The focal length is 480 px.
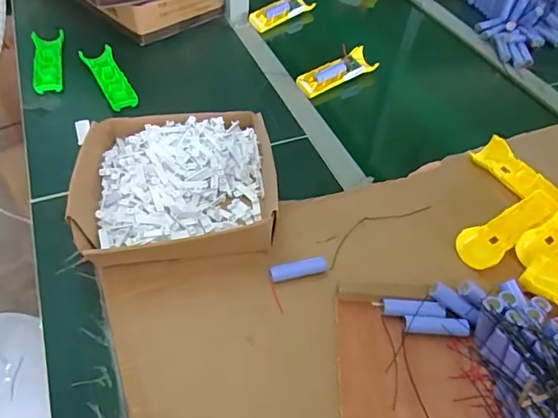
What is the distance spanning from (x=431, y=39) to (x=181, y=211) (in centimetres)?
178.3

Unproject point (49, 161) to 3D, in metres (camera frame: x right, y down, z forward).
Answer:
(-0.331, -0.068, 0.685)

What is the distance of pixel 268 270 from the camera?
1.785 feet

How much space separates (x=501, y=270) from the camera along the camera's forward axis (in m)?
0.563

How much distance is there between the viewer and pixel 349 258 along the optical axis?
570mm

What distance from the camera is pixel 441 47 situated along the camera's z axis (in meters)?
2.018

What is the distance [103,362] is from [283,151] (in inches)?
15.24

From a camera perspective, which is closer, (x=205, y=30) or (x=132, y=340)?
(x=132, y=340)

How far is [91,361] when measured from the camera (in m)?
0.485

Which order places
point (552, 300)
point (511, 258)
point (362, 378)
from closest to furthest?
point (362, 378) < point (552, 300) < point (511, 258)

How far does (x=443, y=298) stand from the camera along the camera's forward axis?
503 millimetres

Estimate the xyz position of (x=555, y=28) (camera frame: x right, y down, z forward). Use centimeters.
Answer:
(57.6, -37.5, 99.0)

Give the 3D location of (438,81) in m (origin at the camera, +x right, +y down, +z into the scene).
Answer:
(0.706, -0.563, 2.106)

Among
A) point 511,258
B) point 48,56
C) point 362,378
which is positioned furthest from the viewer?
point 48,56

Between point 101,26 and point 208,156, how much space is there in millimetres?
454

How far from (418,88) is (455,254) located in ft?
5.782

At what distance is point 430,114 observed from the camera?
225.9cm

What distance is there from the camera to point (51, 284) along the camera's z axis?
546 millimetres

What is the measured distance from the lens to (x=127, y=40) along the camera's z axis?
2.889ft

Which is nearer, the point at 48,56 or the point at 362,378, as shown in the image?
the point at 362,378

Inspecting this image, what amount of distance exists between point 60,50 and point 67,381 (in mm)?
609

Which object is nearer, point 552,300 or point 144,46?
point 552,300

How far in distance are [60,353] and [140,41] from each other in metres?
0.603
